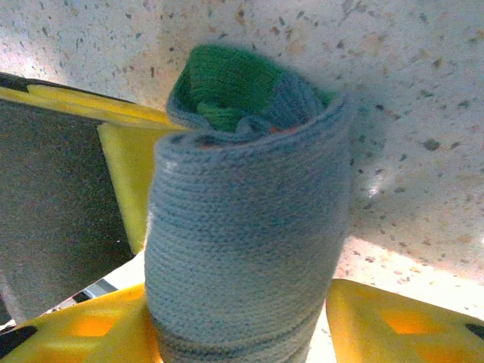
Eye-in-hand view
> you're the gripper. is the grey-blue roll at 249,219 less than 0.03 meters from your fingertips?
nope
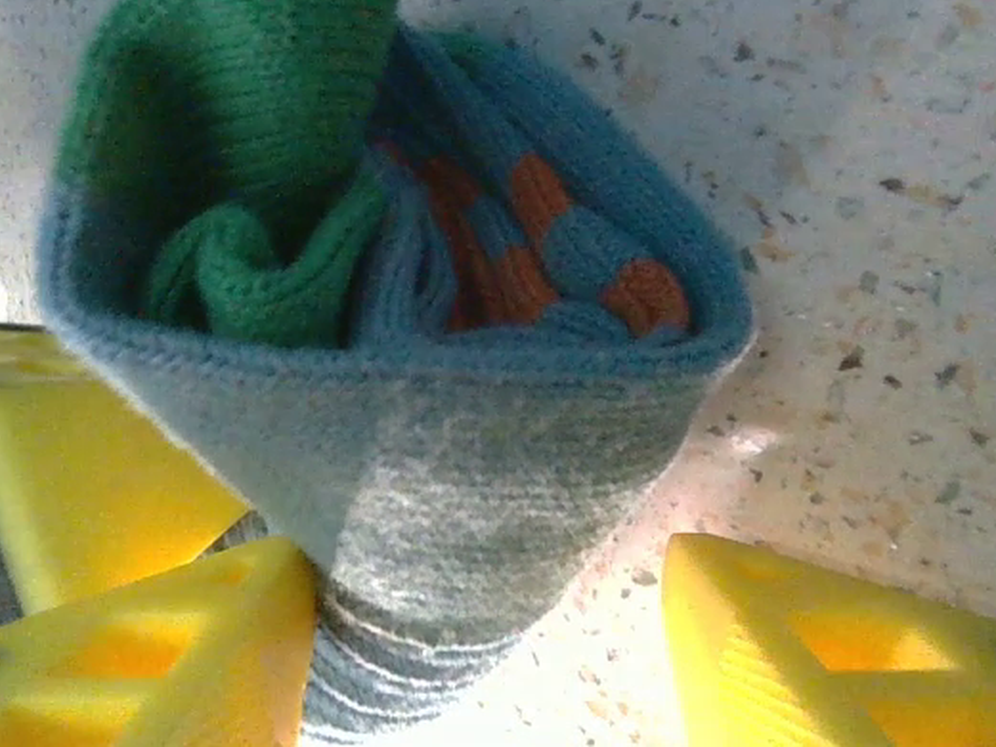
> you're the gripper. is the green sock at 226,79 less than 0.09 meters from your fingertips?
yep
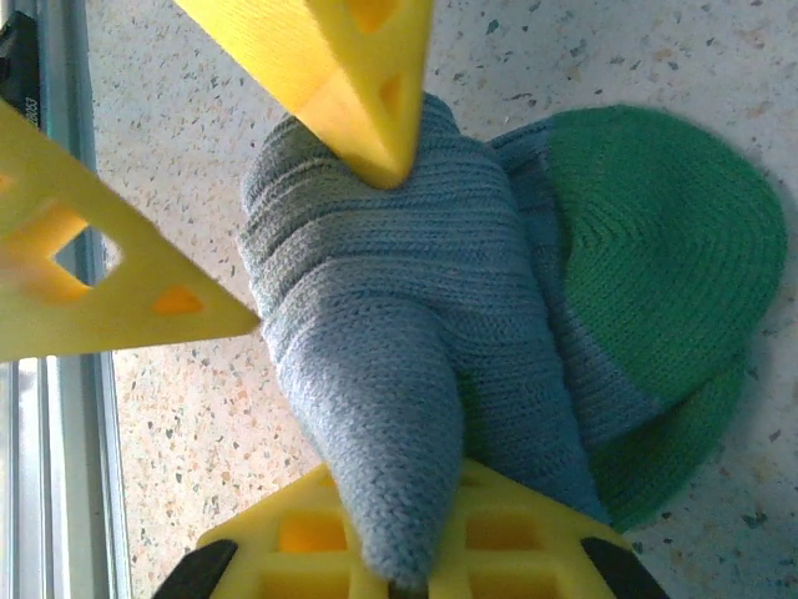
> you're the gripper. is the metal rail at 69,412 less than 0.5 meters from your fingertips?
yep
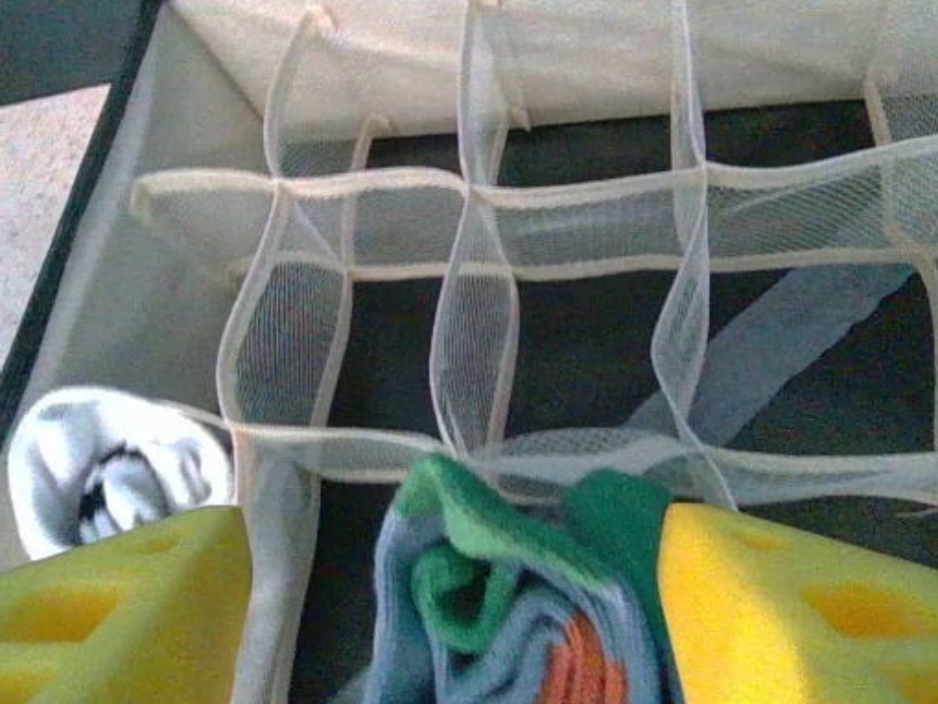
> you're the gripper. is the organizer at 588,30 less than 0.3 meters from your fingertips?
yep
